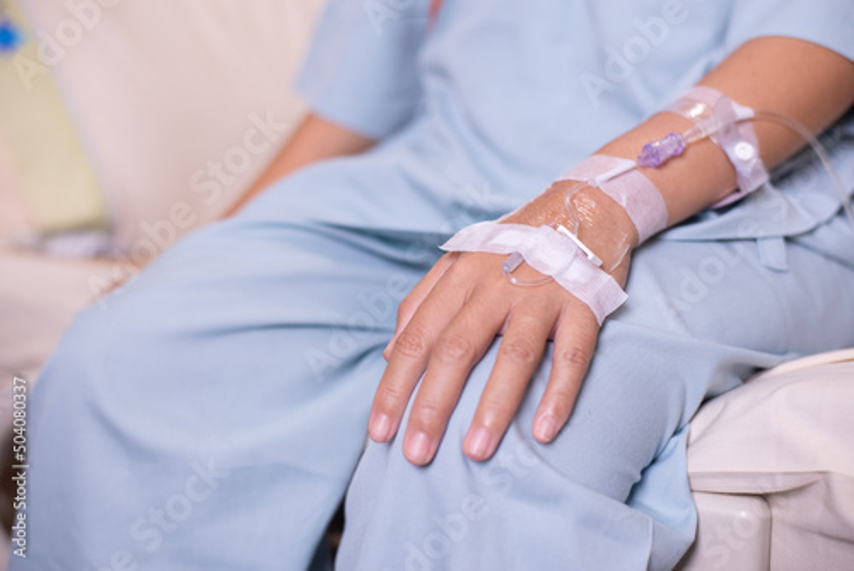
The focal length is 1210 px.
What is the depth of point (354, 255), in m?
0.765
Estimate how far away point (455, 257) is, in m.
0.650
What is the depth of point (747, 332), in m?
0.660
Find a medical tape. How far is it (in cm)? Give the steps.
Location: (545, 260)
Endpoints: (468, 226), (625, 296)
Size in pixels = sqrt((625 - 468)**2 + (296 - 226)**2) = 172 px
Physical size ~ 8.8 cm
Depth = focal length * physical size / size in pixels = 1210 * 8.8 / 172 = 61.9 cm
